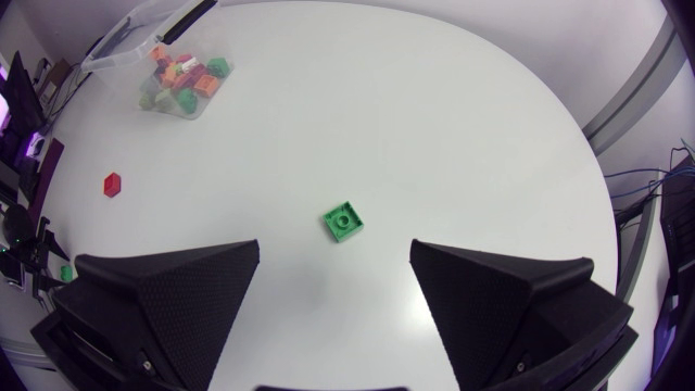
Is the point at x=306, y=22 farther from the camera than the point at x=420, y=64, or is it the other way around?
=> The point at x=306, y=22 is further away.
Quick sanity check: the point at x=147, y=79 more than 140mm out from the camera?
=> Yes
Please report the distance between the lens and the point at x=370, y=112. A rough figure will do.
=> Approximately 337mm.
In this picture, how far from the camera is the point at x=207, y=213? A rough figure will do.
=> 290mm.
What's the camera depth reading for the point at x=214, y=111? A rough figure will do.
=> I'd estimate 358mm.
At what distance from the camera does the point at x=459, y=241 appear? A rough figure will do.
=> Roughly 261mm from the viewpoint.
